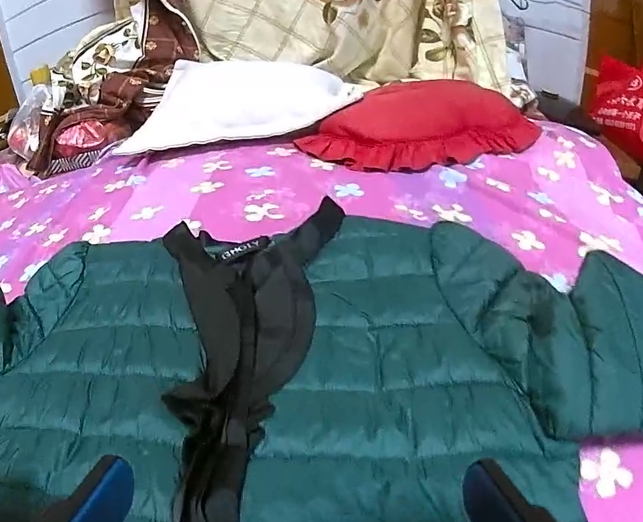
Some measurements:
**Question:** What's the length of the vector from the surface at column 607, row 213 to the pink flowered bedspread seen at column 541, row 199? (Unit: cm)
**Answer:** 10.5

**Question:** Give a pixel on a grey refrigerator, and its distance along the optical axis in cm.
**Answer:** Can't see any grey refrigerator.

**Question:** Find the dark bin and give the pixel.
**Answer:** Not in the image.

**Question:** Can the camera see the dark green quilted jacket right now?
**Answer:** Yes.

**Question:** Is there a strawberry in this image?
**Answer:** No.

